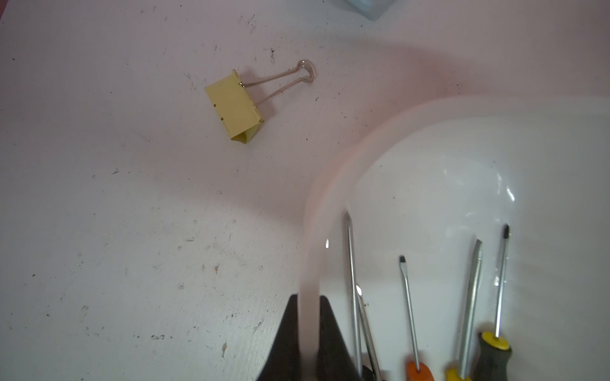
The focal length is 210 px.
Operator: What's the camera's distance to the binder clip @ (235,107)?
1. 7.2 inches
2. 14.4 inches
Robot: 1. 7.2 inches
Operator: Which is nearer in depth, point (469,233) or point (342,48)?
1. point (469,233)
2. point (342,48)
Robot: 1. point (469,233)
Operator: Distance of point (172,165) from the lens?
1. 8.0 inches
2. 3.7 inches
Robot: 1. 8.0 inches
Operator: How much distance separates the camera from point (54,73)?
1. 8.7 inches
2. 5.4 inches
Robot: 1. 8.7 inches
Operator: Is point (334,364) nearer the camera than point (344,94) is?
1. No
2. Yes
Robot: 2. Yes
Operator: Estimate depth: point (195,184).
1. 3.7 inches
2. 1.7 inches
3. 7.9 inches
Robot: 3. 7.9 inches
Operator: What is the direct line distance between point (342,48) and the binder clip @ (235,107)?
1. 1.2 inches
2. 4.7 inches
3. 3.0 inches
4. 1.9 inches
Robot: 2. 4.7 inches
